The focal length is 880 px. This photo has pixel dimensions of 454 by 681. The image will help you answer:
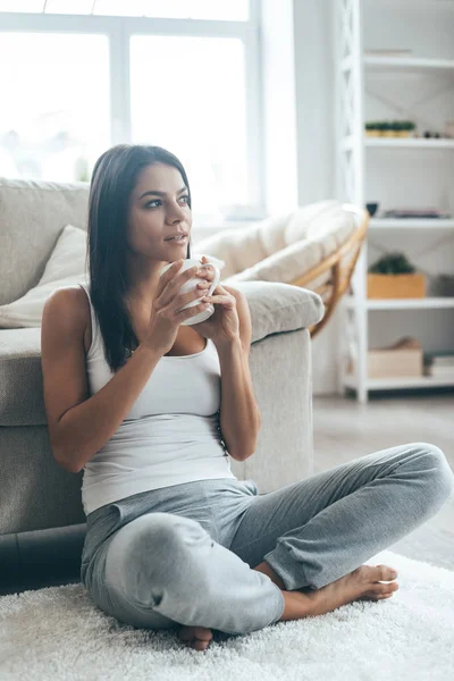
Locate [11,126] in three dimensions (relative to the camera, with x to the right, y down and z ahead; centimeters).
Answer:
(-107, -106, 440)

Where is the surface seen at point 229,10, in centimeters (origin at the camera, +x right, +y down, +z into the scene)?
(2, -174, 468)

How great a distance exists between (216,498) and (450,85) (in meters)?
3.73

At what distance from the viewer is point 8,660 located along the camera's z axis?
4.24 ft

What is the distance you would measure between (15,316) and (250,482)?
3.05 feet

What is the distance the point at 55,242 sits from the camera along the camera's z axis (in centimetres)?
253

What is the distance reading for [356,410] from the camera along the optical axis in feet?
12.9

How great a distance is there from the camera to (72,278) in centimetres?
238

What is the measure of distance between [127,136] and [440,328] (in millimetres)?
1927

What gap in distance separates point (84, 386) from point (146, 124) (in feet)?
11.0

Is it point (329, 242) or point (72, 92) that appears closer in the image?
point (329, 242)

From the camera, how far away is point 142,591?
3.96 feet

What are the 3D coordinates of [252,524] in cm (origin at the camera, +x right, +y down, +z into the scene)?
(4, 31, 149)

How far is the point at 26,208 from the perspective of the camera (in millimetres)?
2525

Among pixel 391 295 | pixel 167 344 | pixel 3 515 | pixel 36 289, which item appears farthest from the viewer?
pixel 391 295

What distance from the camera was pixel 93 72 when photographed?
4.48m

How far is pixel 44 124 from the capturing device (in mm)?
4441

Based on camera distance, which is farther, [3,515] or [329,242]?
[329,242]

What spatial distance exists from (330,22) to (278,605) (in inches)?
143

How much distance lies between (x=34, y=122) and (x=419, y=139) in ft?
6.25

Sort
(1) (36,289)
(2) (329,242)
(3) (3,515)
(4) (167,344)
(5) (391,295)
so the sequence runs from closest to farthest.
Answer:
(4) (167,344)
(3) (3,515)
(1) (36,289)
(2) (329,242)
(5) (391,295)

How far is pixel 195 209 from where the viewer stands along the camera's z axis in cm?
471
